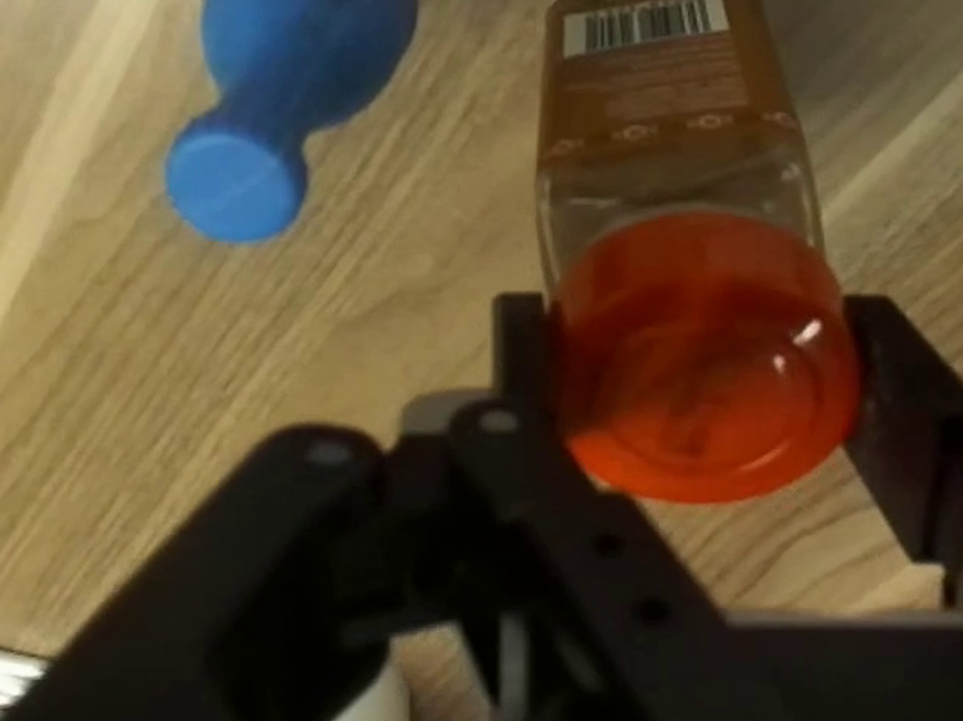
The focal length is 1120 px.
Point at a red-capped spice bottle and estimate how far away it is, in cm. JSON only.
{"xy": [708, 370], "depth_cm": 15.1}
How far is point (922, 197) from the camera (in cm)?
25.9
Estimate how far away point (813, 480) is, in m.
0.32
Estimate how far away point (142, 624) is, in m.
0.09
